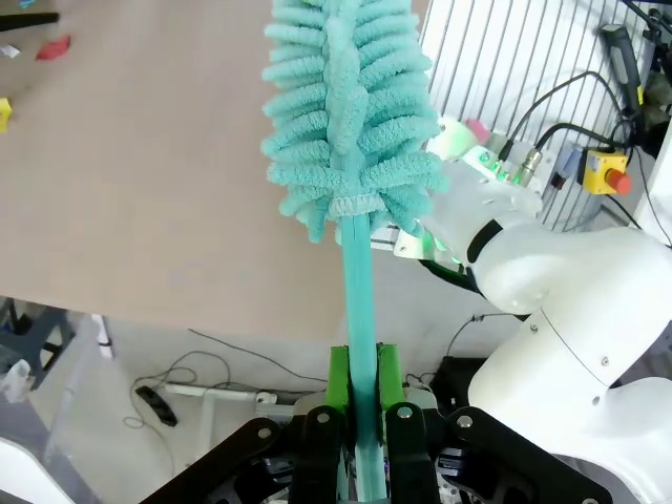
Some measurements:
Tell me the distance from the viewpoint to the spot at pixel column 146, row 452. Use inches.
85.2

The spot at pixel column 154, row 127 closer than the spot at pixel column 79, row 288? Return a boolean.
true

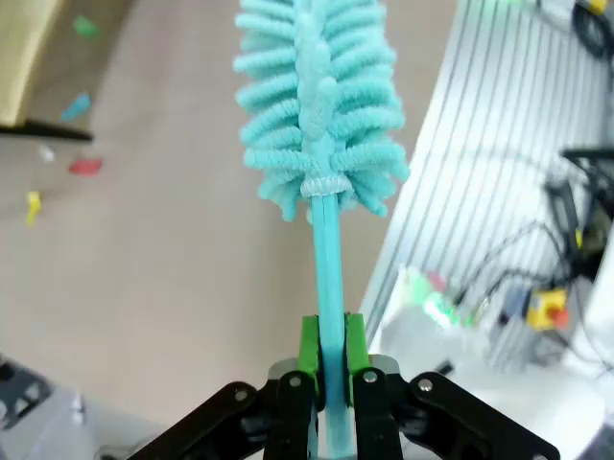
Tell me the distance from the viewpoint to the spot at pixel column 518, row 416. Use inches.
11.2

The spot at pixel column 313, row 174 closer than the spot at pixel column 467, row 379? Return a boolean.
true

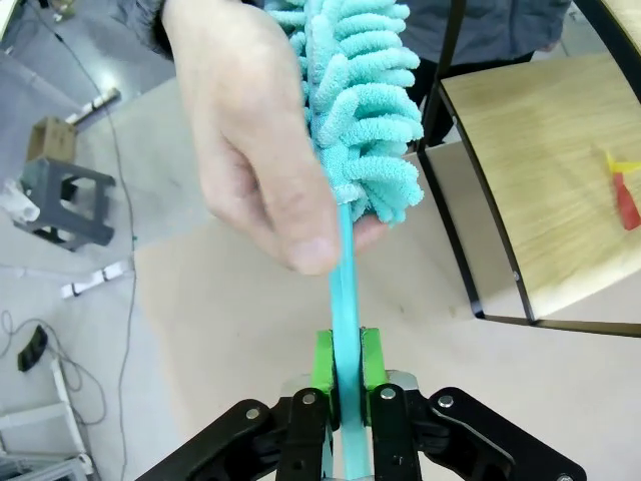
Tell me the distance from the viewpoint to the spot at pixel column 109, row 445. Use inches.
51.2

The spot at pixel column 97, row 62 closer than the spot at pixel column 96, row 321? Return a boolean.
false

